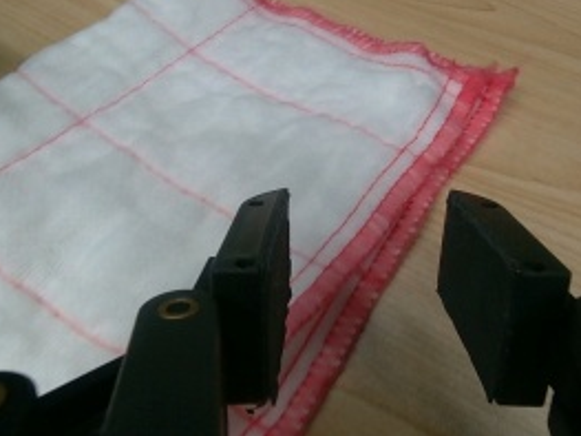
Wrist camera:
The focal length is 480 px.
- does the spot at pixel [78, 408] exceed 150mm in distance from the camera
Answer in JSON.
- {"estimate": false}
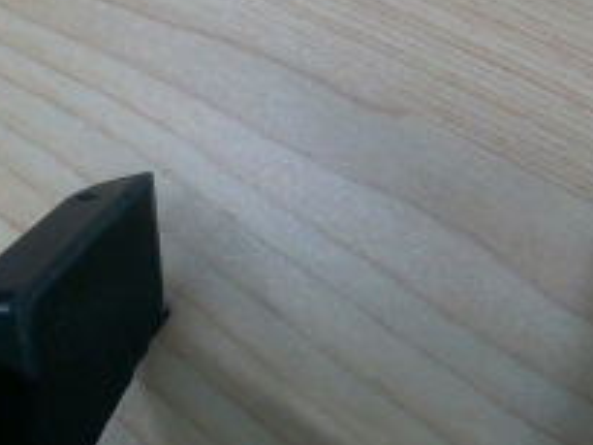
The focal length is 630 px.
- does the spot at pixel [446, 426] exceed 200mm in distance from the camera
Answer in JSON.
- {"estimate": false}
